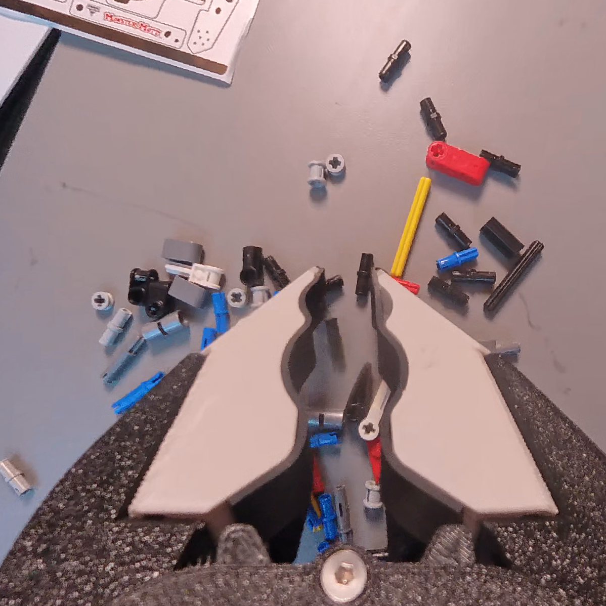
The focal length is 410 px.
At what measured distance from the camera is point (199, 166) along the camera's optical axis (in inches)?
7.00

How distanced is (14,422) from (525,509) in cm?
19.9

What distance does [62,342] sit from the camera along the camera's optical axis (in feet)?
0.604

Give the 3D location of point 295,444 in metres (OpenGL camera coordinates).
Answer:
(-0.001, -0.026, -0.074)

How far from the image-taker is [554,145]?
0.479 feet

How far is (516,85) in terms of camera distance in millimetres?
151

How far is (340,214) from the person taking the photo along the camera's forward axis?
6.41 inches

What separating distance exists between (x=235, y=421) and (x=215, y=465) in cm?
1.0

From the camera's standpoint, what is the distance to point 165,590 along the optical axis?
52mm

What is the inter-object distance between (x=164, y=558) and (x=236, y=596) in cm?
1.4

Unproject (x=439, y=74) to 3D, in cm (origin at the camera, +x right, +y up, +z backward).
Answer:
(5.5, 9.0, -15.8)

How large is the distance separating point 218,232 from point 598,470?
150mm

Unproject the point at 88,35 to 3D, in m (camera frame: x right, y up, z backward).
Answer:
(-0.087, 0.111, -0.189)

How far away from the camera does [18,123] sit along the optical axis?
7.82 inches

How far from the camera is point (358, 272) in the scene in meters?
0.155

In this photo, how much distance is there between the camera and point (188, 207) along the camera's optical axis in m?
0.177
